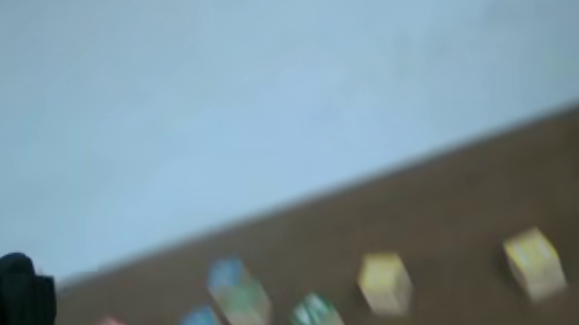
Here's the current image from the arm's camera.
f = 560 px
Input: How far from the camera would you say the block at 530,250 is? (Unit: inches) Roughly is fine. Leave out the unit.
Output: 17
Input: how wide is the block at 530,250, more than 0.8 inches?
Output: yep
